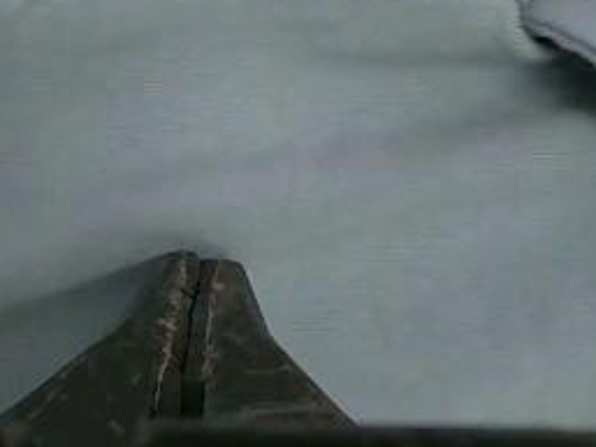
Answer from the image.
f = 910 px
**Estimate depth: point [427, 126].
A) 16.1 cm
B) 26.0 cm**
A

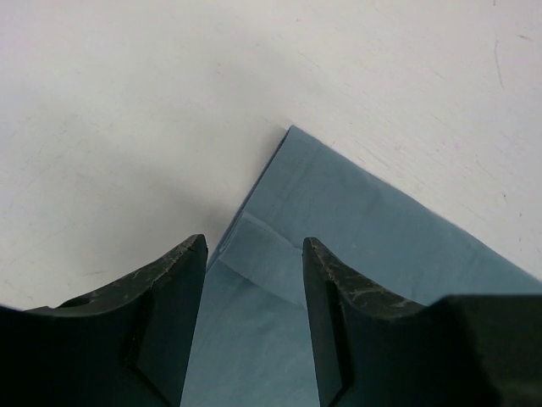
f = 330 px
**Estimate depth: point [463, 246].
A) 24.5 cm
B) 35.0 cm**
A

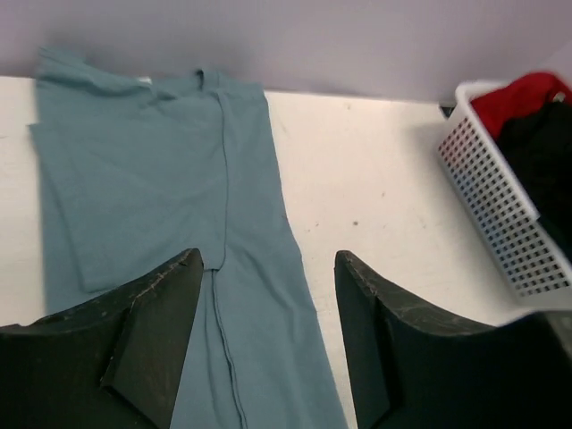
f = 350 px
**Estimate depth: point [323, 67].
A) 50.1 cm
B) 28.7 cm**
A

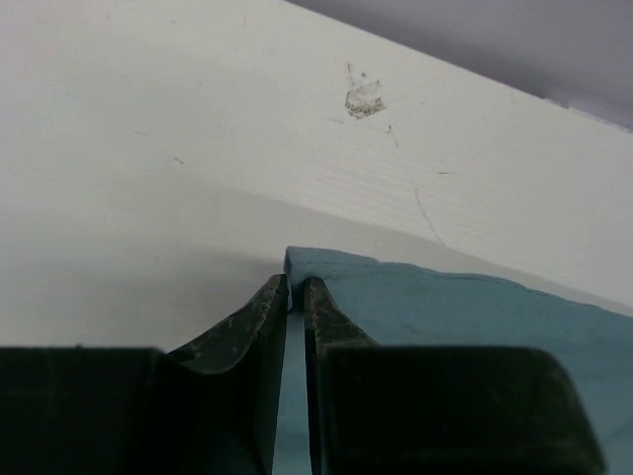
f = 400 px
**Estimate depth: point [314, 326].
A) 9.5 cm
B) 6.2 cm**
A

